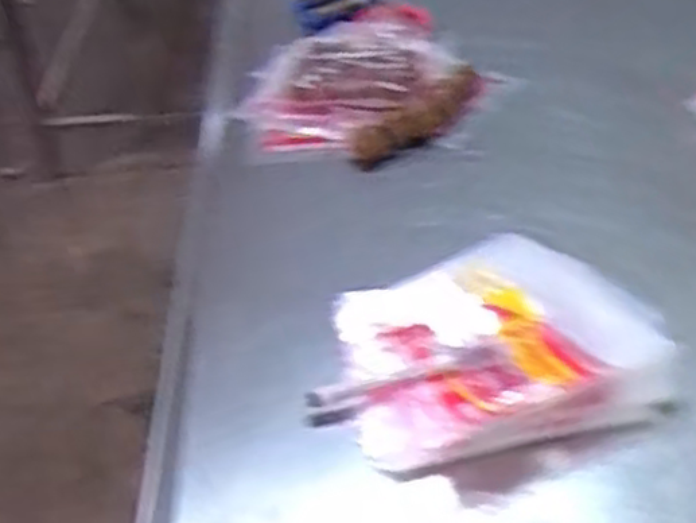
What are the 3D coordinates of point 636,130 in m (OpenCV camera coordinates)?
(0.290, -0.132, 0.974)

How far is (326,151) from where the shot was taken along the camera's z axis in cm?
94.4

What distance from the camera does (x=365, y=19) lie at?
113.6 centimetres

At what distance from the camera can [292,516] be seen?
646 millimetres

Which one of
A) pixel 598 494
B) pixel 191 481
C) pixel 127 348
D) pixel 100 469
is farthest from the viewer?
pixel 127 348

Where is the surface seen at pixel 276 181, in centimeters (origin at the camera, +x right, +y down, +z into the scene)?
(-6.8, -7.6, 92.4)

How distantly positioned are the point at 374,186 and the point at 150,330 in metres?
1.231

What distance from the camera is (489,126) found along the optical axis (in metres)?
0.968

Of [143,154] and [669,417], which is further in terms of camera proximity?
[143,154]

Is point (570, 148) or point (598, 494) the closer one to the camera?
point (598, 494)

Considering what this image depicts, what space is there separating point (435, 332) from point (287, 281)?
0.554 ft

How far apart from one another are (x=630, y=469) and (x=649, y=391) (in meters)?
0.062

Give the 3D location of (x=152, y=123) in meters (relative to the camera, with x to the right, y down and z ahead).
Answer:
(-0.464, -0.328, 2.321)

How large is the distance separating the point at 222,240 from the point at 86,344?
4.128ft

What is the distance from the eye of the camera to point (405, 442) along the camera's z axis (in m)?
0.628

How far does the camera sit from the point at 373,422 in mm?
654

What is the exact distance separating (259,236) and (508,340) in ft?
0.899

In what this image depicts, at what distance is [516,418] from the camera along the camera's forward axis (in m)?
0.624

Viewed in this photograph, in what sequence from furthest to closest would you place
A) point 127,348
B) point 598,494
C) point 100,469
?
1. point 127,348
2. point 100,469
3. point 598,494

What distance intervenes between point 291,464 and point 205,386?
0.114m

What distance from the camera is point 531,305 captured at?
2.375 feet

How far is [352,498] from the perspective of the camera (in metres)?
0.632
